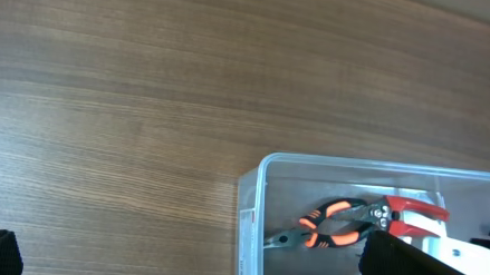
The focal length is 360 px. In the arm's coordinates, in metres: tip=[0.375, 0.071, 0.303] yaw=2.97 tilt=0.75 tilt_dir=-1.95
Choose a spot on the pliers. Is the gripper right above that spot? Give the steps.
Pliers: at (377, 214)
Going straight down, the gripper lands at: (139, 226)
Error right in the image ≈ 0.283 m
Error up in the image ≈ 0.015 m
Image right, in the arm's axes = (cos(yaw), sin(yaw)) = (cos(2.97), sin(2.97)) = (-0.985, 0.171)
Image up, in the arm's axes = (-sin(yaw), cos(yaw)) = (-0.171, -0.985)
Move = error right × image right + error up × image up = 0.283 × (-0.985, 0.171) + 0.015 × (-0.171, -0.985) = (-0.281, 0.034) m
New position = tip + move = (0.375, 0.071) + (-0.281, 0.034) = (0.094, 0.105) m
Length of the move = √((-0.281)² + 0.034²) = 0.283 m
Lined up (within 0.02 m)? 0.283 ≥ 0.02, so no
